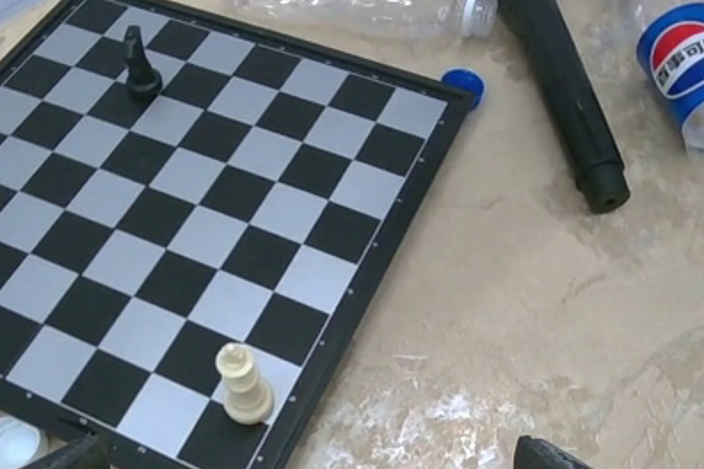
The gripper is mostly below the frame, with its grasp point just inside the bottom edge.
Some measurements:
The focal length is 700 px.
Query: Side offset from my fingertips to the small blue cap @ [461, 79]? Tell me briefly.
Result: Estimate: 8.9 cm right.
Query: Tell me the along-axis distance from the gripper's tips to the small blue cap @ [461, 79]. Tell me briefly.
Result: Approximately 36.7 cm.
